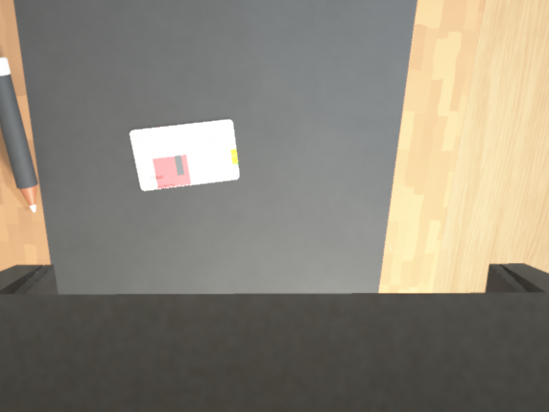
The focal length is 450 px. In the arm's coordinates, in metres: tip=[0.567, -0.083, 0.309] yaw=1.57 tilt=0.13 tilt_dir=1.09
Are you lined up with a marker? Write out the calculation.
Marker: at (11, 127)
Where the gripper would land: (233, 95)
Gap right in the picture ≈ -0.172 m
Gap up in the picture ≈ -0.020 m
Picture right, in the arm's axes = (cos(yaw), sin(yaw)) = (cos(1.57), sin(1.57)) = (0.001, 1.000)
Picture up, in the arm's axes = (-sin(yaw), cos(yaw)) = (-1.000, 0.001)
Move = gap right × picture right + gap up × picture up = -0.172 × (0.001, 1.000) + (-0.020) × (-1.000, 0.001) = (0.020, -0.172) m
Target = tip + move = (0.567, -0.083) + (0.020, -0.172) = (0.587, -0.255) m
Length of the move = √(0.020² + (-0.172)²) = 0.173 m
Lined up (within 0.02 m)? 0.173 ≥ 0.02, so no
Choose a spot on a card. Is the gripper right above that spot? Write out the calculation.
Card: at (185, 155)
Where the gripper would land: (233, 95)
Gap right in the picture ≈ -0.043 m
Gap up in the picture ≈ -0.051 m
Picture right, in the arm's axes = (cos(yaw), sin(yaw)) = (cos(1.57), sin(1.57)) = (0.001, 1.000)
Picture up, in the arm's axes = (-sin(yaw), cos(yaw)) = (-1.000, 0.001)
Move = gap right × picture right + gap up × picture up = -0.043 × (0.001, 1.000) + (-0.051) × (-1.000, 0.001) = (0.051, -0.043) m
Target = tip + move = (0.567, -0.083) + (0.051, -0.043) = (0.618, -0.126) m
Length of the move = √(0.051² + (-0.043)²) = 0.067 m
Lined up (within 0.02 m)? 0.067 ≥ 0.02, so no
